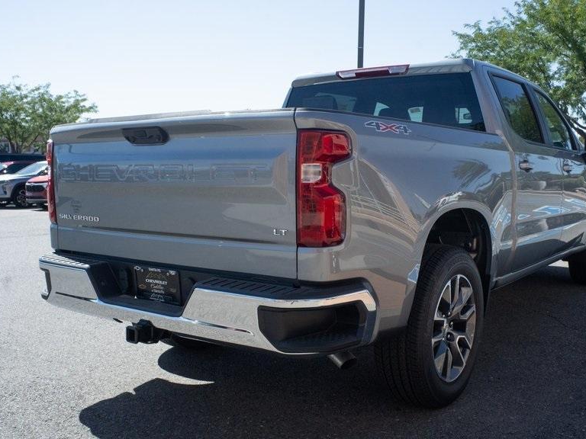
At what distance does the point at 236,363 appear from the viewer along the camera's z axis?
13.4 ft

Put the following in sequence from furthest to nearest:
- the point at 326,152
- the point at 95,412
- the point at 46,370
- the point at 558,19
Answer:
1. the point at 558,19
2. the point at 46,370
3. the point at 95,412
4. the point at 326,152

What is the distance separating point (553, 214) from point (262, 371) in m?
2.60

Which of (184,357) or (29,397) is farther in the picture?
(184,357)

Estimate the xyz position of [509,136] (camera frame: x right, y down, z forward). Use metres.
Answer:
(1.46, -0.56, 4.13)

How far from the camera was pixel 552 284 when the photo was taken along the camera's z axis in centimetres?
652

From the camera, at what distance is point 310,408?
132 inches

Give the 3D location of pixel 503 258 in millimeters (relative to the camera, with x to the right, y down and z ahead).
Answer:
(1387, 259, 4035)

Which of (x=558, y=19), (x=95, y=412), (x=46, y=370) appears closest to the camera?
(x=95, y=412)

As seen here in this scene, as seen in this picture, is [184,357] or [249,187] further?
[184,357]

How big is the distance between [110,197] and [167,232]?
1.48ft

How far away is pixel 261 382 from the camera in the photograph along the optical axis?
3.75 m

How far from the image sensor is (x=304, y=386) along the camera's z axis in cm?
367

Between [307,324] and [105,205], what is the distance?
1.37 m

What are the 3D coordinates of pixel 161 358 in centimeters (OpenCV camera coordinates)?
(-88, 93, 425)

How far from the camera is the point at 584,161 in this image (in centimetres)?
558

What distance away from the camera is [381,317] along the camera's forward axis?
9.19 feet

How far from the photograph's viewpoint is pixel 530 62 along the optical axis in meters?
30.2

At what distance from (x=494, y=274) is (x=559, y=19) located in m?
29.2

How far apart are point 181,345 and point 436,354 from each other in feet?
6.20

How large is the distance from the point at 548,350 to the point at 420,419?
5.13 feet

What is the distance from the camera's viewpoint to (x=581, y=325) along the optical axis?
16.0 feet

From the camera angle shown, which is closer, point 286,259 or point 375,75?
point 286,259
